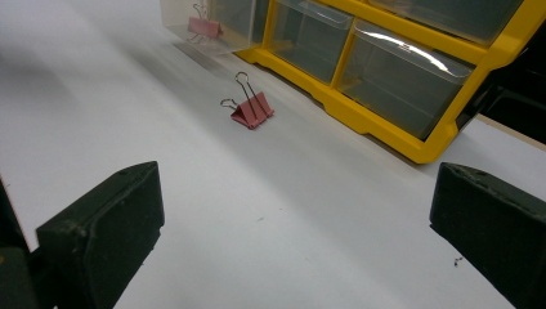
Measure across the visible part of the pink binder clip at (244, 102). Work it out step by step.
Real span ≈ 3.3 cm
Endpoints: (230, 115), (254, 94)
Apparent span = √((254 − 230)² + (115 − 94)²) = 32 px
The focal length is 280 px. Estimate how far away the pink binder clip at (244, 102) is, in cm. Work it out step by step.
Distance from the camera = focal length × real span ÷ apparent span = 280 × 3.3 ÷ 32 = 28.9 cm
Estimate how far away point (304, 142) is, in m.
0.28
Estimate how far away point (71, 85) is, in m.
0.28
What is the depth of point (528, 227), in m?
0.07
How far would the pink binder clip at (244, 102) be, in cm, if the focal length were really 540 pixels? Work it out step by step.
Distance from the camera = focal length × real span ÷ apparent span = 540 × 3.3 ÷ 32 = 55.7 cm
